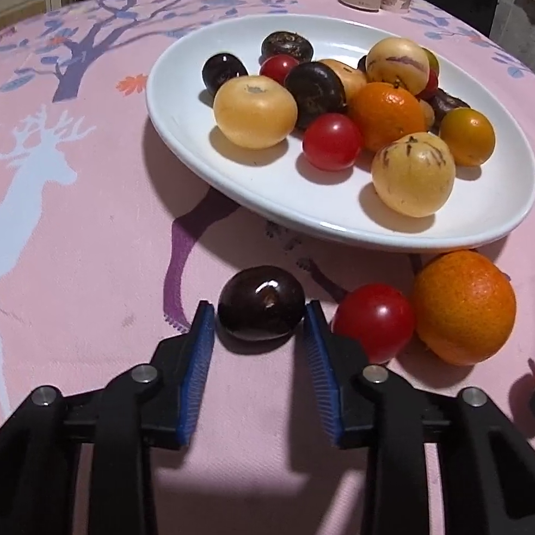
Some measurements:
Tap the dark purple fruit at [260, 308] on its left side, camera view. Does the dark purple fruit at [260, 308] end up farther or closer, relative to the loose red tomato at [373, 322]? closer
Making a two-panel strip of the dark purple fruit at [260, 308] and the loose red tomato at [373, 322] arranged as they are in the photo, which panel goes on the right, the loose red tomato at [373, 322] or the dark purple fruit at [260, 308]? the loose red tomato
